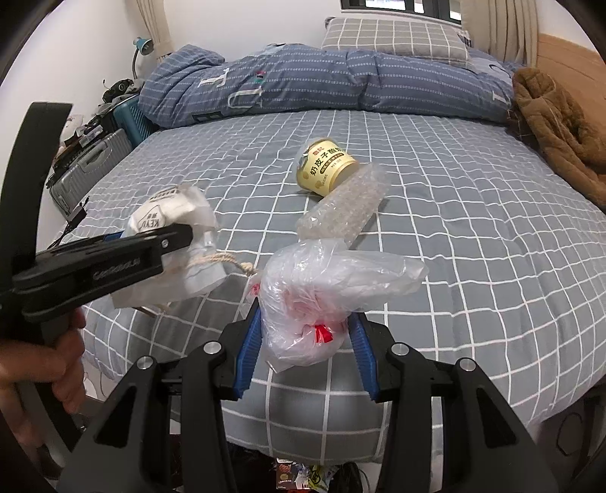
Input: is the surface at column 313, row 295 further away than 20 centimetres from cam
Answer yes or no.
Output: No.
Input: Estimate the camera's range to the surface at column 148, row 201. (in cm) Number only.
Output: 16.0
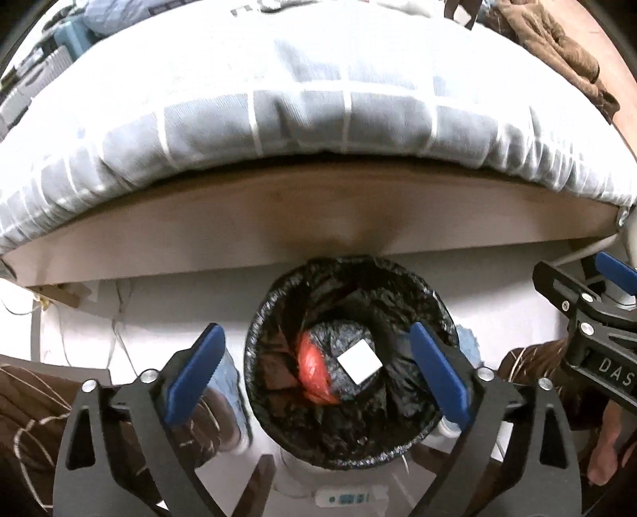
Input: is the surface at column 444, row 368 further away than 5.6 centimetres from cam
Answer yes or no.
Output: Yes.
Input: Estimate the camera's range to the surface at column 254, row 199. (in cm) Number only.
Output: 18.6
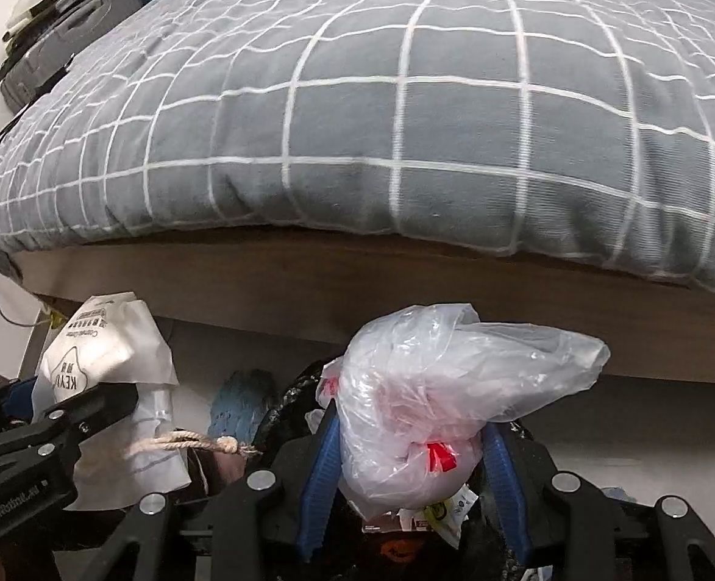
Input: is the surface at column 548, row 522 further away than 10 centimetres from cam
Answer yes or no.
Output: No.
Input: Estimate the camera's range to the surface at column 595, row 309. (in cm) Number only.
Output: 20.5
